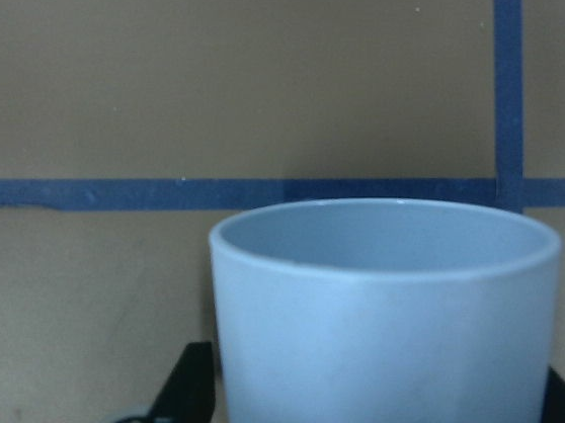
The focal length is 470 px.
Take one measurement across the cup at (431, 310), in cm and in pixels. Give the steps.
Physical span ~ 9.6 cm
Edge pixels: (217, 310), (553, 310)
Span in the image = 553 - 217 = 336 px
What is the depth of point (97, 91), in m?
0.147
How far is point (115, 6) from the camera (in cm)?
14.8
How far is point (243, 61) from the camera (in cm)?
15.2
